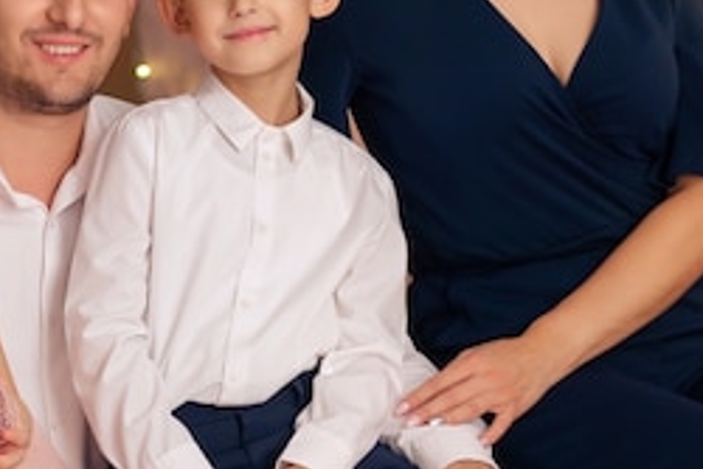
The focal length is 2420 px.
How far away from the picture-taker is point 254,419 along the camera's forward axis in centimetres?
251

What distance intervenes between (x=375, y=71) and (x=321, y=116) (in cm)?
8

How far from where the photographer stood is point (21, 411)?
2319 millimetres

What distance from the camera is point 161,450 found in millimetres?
2388

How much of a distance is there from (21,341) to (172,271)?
0.23 m

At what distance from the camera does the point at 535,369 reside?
2.65 m

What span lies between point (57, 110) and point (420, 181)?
1.38ft

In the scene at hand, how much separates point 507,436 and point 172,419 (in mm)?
436

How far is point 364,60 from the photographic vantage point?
2.76 m

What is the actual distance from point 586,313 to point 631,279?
7 centimetres

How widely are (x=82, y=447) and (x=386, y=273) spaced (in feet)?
1.25

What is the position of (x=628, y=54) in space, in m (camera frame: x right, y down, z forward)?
(0.31, -0.21, 2.77)

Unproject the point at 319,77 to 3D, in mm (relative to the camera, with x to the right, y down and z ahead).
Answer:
(-37, -179, 2759)

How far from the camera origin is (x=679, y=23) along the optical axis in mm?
2869

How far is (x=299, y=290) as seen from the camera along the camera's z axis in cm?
257

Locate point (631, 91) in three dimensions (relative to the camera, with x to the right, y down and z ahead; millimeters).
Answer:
(318, -163, 2772)

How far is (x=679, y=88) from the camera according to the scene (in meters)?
2.83

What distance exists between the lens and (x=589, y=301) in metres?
2.69
